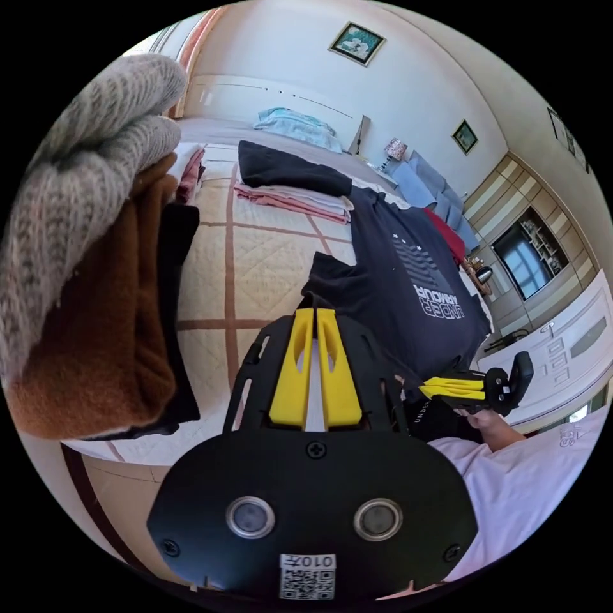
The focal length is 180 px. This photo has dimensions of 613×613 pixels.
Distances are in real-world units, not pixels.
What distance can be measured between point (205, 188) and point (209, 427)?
1.471 ft

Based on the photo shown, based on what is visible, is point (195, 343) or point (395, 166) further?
point (395, 166)

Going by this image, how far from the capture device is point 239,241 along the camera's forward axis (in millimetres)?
260

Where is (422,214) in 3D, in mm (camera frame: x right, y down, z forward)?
(555, -482, 689)

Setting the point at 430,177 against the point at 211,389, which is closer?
the point at 211,389

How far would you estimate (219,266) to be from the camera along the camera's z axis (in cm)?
22.6

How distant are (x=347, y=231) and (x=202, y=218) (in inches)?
12.38

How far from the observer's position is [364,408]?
0.06 m

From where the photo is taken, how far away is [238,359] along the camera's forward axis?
18.2 centimetres

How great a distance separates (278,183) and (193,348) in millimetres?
335

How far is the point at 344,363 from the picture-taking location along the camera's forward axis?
0.08 metres

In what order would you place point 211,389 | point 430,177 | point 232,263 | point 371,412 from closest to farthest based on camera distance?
point 371,412 < point 211,389 < point 232,263 < point 430,177

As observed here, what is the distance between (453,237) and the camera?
67.9 cm

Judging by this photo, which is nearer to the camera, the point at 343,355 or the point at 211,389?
the point at 343,355

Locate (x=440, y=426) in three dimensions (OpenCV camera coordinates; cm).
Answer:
(31.6, 27.1, 30.7)

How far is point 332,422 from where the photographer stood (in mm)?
61

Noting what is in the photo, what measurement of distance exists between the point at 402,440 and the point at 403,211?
3.131 ft

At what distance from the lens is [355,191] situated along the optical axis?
0.59m

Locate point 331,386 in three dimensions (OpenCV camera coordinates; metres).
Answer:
(0.010, 0.031, 0.073)

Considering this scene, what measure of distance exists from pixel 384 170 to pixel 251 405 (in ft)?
8.84

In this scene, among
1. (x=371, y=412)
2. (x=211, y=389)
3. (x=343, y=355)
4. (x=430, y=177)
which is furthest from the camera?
(x=430, y=177)

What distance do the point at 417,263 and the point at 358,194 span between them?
35.1cm

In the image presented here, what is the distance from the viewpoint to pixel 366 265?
344mm
